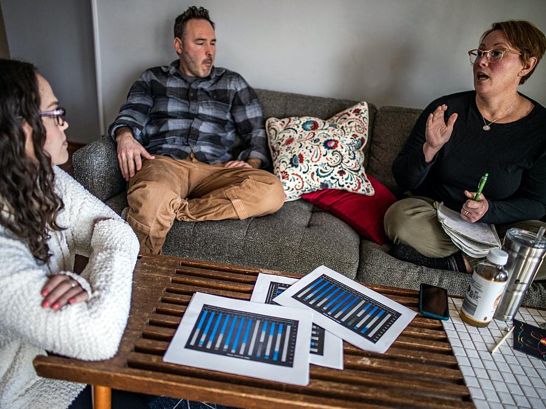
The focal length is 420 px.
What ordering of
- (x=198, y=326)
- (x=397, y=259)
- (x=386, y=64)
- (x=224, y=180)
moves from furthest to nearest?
(x=386, y=64) > (x=224, y=180) > (x=397, y=259) > (x=198, y=326)

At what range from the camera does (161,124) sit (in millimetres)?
2166

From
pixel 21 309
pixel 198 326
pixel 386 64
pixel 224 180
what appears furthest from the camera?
pixel 386 64

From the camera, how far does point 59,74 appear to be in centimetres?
303

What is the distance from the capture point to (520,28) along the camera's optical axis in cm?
165

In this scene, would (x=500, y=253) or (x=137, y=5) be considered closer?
(x=500, y=253)

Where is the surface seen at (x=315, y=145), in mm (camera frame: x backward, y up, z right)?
(-2068, 295, 209)

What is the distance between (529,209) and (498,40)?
701 millimetres

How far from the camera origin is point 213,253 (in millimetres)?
1760

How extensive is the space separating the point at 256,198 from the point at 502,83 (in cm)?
112

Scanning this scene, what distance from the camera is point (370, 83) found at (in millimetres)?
2451

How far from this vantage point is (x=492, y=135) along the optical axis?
5.82 feet

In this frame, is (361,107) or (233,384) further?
(361,107)

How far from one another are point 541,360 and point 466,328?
6.8 inches

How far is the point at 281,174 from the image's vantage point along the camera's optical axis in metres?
2.03

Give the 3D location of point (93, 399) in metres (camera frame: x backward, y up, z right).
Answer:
(-0.88, -0.41, -0.38)

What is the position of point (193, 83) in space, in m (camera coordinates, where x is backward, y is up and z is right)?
(-2.19, 0.64, -0.42)

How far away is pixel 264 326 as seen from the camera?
964mm

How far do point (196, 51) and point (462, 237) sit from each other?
153 cm

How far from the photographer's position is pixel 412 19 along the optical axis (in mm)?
2270

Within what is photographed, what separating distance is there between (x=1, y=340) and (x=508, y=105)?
6.43 ft

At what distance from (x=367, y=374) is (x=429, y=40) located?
2007 mm

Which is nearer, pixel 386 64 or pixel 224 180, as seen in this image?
pixel 224 180
